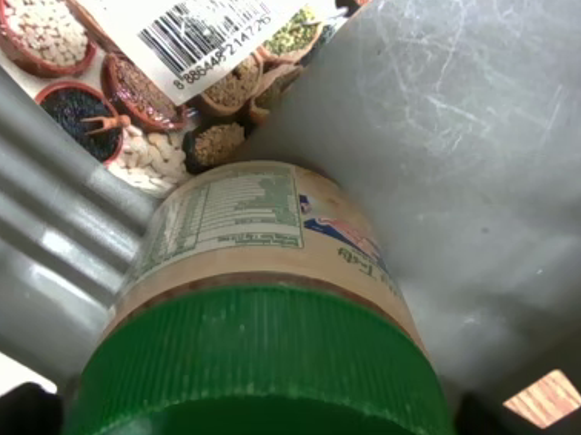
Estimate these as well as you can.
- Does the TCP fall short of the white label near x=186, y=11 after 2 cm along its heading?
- Yes.
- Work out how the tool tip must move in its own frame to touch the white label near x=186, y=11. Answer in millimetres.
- 11 mm to the left, 69 mm up, 30 mm forward.
